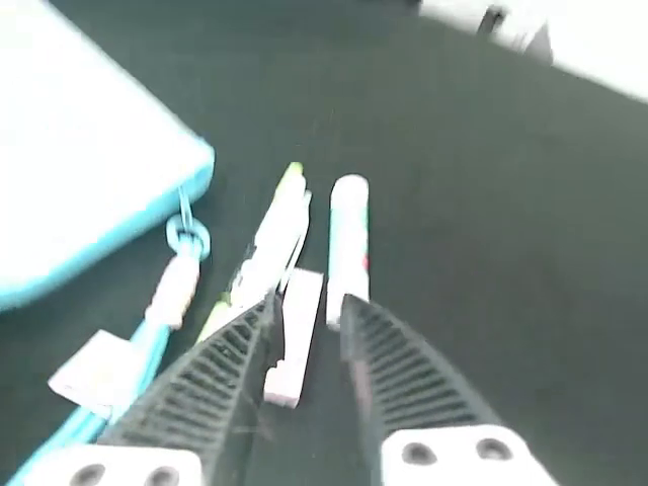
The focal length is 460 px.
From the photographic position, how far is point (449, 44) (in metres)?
0.40

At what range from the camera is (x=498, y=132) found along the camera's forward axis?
0.35 m

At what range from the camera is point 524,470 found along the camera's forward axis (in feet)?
0.24

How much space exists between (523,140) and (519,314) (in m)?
0.15

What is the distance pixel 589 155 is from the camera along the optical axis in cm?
36.4

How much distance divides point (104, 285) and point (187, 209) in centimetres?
5.6

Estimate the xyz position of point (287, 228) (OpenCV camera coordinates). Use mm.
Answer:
(-17, -4, 256)

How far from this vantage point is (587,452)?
0.24 meters

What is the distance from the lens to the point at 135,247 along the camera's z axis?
237mm

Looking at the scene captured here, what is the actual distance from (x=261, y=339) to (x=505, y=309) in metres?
0.20

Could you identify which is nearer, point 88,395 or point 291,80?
point 88,395

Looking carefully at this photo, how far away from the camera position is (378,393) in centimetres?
9.5

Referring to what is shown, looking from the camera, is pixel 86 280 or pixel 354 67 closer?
pixel 86 280

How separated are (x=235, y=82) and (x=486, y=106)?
0.20 metres

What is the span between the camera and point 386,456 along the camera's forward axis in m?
0.08

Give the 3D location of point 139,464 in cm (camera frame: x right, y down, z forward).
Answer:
(-2.9, 3.7, 7.4)

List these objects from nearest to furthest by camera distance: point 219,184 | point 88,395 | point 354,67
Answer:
1. point 88,395
2. point 219,184
3. point 354,67

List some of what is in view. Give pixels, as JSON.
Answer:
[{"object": "eraser", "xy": [290, 349]}]
